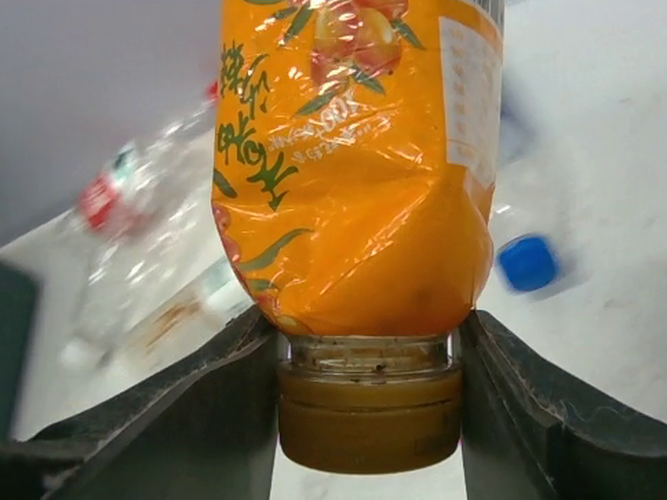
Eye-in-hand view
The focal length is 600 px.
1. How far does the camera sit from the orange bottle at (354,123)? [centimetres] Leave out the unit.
10.6
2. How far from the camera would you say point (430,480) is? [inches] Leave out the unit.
12.7
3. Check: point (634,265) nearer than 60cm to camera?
yes
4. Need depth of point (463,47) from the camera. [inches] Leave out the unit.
4.3
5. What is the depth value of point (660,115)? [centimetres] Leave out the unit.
32.6
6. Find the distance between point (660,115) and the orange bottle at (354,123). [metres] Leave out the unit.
0.292
